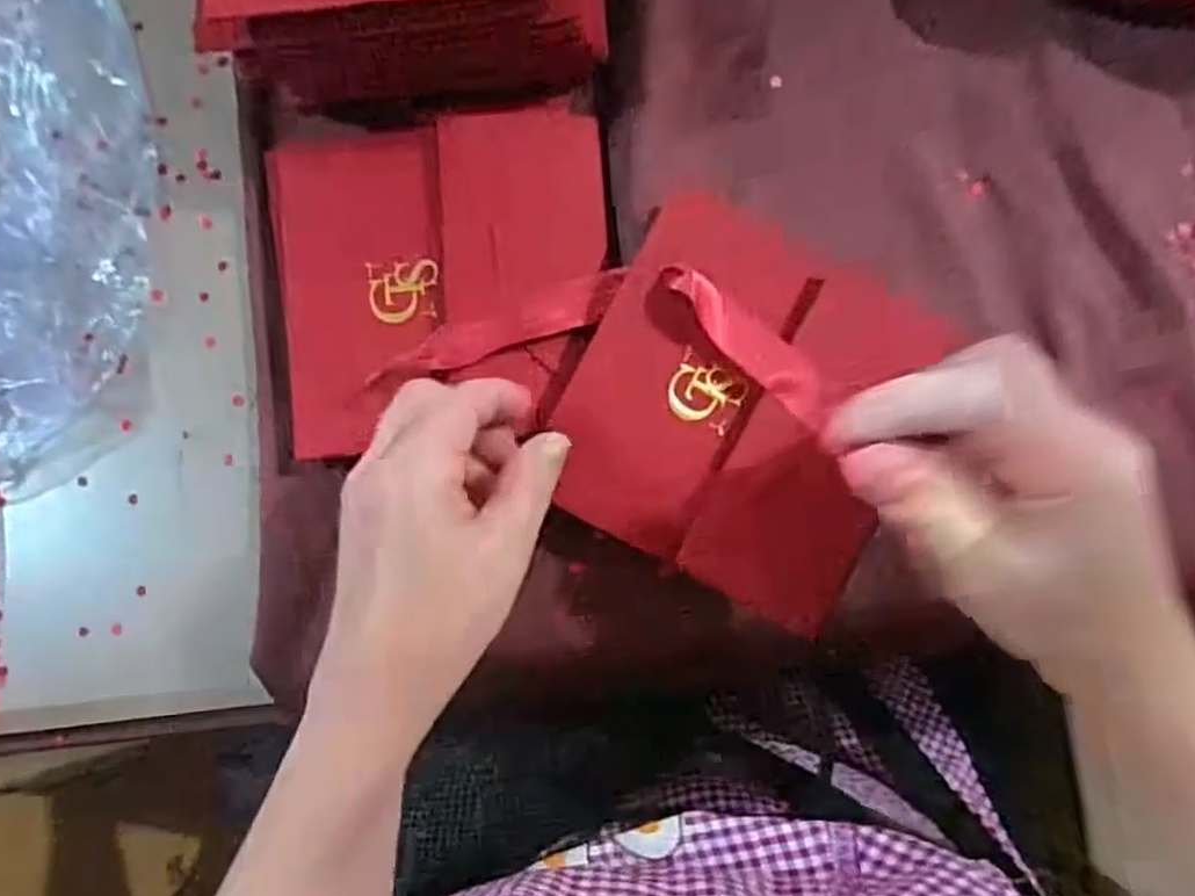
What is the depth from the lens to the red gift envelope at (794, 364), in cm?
32.8
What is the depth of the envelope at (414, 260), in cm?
34.8
